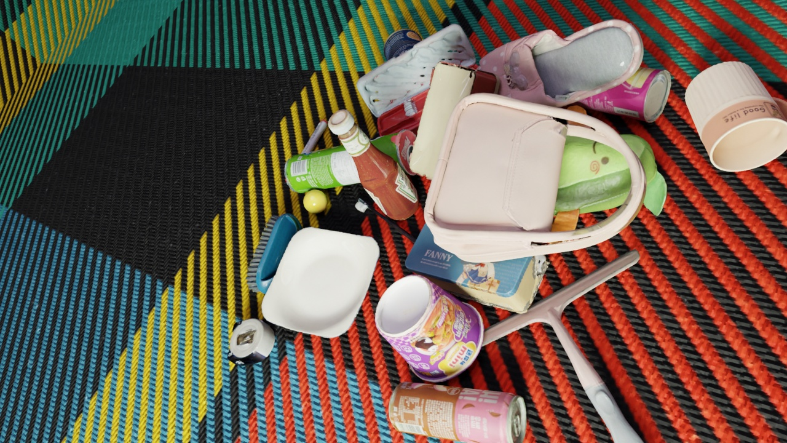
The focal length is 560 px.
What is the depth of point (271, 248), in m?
0.888
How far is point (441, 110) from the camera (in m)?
0.786
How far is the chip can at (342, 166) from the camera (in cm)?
93.1
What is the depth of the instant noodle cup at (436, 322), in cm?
68.1
